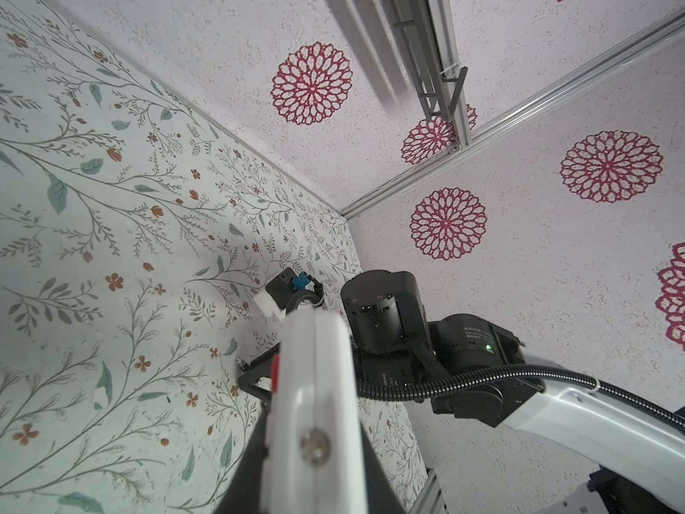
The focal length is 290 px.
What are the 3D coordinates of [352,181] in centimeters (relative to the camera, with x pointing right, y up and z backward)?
(2.3, 21.9, -90.3)

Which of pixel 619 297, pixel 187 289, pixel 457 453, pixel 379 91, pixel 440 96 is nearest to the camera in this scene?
pixel 187 289

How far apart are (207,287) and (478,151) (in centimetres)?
83.8

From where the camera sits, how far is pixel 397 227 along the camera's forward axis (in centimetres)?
96.0

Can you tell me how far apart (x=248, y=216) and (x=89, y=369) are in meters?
0.32

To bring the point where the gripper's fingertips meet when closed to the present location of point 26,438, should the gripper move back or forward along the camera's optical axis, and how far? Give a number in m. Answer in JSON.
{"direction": "forward", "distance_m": 0.079}

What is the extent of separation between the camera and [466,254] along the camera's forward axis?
853 mm

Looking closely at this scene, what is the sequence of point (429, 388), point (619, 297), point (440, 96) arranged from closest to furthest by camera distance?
point (429, 388) → point (440, 96) → point (619, 297)

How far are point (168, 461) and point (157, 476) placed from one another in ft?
0.04

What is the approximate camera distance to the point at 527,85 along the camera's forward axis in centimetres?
77.3

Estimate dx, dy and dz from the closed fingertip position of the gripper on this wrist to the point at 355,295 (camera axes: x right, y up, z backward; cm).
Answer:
(2.2, 1.7, -16.8)

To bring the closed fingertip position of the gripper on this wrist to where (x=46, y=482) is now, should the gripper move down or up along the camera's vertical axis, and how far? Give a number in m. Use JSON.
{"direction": "down", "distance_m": 0.094}

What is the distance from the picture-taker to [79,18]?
345 millimetres

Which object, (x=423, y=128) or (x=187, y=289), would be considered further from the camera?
(x=423, y=128)

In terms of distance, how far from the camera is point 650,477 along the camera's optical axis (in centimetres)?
28.5

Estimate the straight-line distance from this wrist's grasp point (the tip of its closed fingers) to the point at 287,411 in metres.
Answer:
0.04

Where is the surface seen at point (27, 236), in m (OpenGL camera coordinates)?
(-0.262, 0.016, -0.211)

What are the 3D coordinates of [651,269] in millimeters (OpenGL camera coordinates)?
(644, -24, -686)

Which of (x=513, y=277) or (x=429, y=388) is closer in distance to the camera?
(x=429, y=388)

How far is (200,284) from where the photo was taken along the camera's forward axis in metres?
0.35

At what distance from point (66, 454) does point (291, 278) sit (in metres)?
0.23

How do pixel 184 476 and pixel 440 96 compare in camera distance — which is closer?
pixel 184 476

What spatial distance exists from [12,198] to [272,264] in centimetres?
33.6

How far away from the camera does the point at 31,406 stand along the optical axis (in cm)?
18.0

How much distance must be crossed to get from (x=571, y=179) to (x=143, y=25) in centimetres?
94.5

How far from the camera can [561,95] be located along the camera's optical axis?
2.612ft

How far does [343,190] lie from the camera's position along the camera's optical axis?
0.93m
